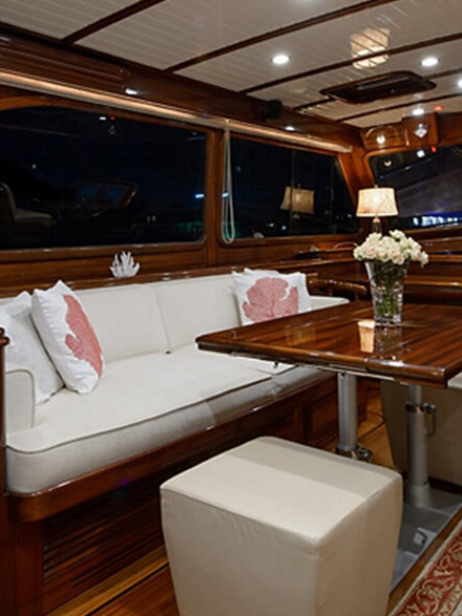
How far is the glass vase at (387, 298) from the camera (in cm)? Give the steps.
Edge pixels: (385, 262), (380, 326)
True size ≈ 28.0 cm
Apparent size = sqrt((385 - 380)^2 + (326 - 262)^2) = 64 px
Focal length ≈ 570 px
Distance from the camera = focal length * true size / apparent size = 570 * 28.0 / 64 = 249.4 cm
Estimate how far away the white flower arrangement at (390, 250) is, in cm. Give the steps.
Edge pixels: (354, 249), (428, 256)
True size ≈ 32.0 cm
Apparent size = sqrt((428 - 354)^2 + (256 - 249)^2) = 74 px
Distance from the camera = focal length * true size / apparent size = 570 * 32.0 / 74 = 246.5 cm
